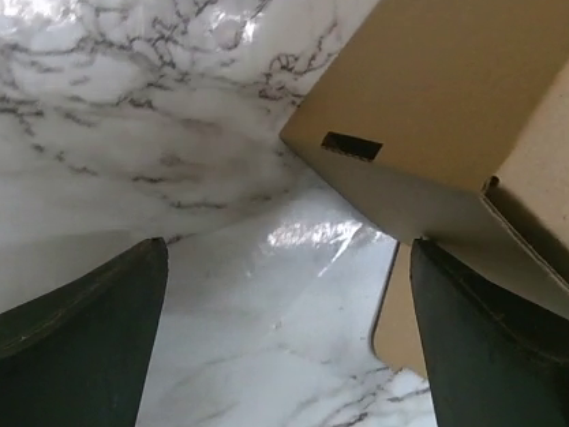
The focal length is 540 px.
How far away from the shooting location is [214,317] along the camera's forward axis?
180mm

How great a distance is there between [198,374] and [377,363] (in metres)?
0.071

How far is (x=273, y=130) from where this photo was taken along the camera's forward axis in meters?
0.172

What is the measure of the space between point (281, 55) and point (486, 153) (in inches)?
3.56

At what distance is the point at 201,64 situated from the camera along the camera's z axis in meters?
0.159

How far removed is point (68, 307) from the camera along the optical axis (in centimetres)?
9.8

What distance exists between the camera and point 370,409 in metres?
0.214

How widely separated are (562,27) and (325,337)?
13.5 centimetres

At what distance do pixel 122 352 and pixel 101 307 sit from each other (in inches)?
0.65

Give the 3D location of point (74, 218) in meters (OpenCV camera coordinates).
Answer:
(-0.060, 0.001, 0.157)

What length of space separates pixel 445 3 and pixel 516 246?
72mm

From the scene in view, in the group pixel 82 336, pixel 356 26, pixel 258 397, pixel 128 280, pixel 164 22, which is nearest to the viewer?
pixel 82 336

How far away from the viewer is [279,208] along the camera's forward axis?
17.9 centimetres

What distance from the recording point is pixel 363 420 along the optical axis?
8.45 inches

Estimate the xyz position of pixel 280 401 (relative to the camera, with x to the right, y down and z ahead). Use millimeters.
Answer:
(-1, 68, 198)

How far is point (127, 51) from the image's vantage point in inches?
5.93

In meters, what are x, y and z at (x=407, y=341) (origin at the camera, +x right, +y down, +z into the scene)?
(0.049, 0.051, 0.213)

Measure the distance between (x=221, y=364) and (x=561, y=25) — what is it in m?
0.144

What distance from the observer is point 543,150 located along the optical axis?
9.1cm

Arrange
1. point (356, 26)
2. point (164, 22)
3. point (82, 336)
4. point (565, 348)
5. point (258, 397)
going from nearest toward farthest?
1. point (565, 348)
2. point (82, 336)
3. point (164, 22)
4. point (356, 26)
5. point (258, 397)

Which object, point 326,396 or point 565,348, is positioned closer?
point 565,348

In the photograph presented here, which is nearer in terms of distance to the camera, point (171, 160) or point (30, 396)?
point (30, 396)
